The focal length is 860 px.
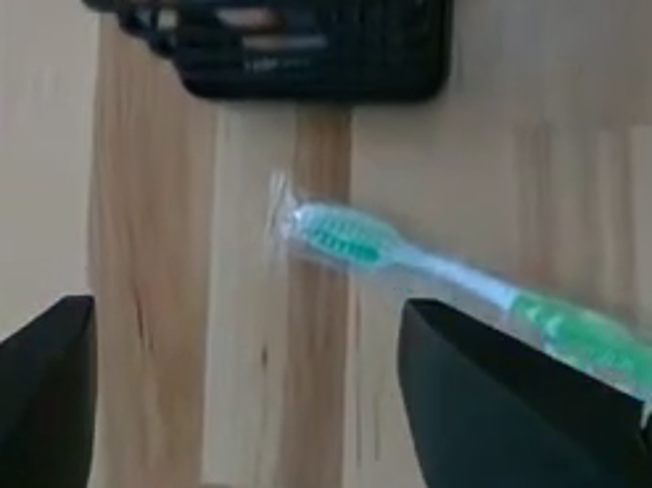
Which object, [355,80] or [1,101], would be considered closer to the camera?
[355,80]

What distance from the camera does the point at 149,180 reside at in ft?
0.92

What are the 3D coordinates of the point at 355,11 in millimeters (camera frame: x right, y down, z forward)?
(8, -70, 260)

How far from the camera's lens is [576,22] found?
0.27 m

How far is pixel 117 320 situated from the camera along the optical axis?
0.28m

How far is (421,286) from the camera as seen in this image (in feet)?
0.87

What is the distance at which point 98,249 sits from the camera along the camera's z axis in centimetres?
28.2

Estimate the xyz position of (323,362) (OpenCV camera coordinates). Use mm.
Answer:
(-2, 36, 268)

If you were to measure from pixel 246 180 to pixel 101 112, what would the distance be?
0.06 metres

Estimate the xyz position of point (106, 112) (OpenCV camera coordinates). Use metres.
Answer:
(-0.075, -0.045, 0.285)

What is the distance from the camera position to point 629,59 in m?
0.26

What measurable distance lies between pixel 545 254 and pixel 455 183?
0.106 ft

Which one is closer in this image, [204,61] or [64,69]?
[204,61]

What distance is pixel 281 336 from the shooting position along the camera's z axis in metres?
0.27

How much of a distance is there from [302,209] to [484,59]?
7.1cm

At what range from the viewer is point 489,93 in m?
0.27

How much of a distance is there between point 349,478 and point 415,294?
2.31 inches

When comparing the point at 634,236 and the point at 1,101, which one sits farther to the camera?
the point at 1,101

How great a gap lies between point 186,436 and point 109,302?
51 millimetres

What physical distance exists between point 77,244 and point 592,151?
0.535ft

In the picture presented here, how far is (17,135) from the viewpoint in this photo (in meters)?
0.29
